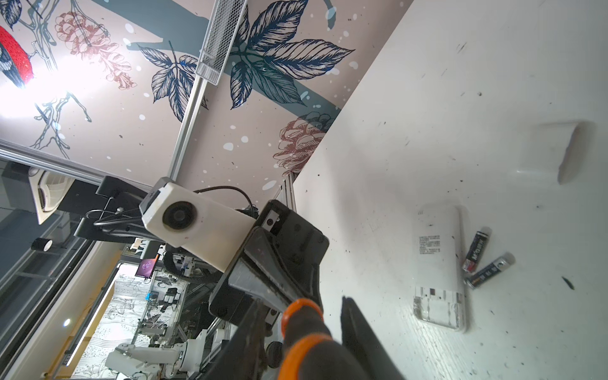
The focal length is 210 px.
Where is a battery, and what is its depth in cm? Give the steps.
Position in the image: (480, 240)
Edges: (467, 271), (483, 232)
Apparent span = sqrt((483 - 467)**2 + (271 - 232)**2) = 42 px
Physical span ~ 4.3 cm
Depth = focal length * physical span / apparent span = 210 * 4.3 / 42 = 21.5 cm
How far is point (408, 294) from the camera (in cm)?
28.0
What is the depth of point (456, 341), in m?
0.222
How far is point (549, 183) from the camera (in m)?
0.198
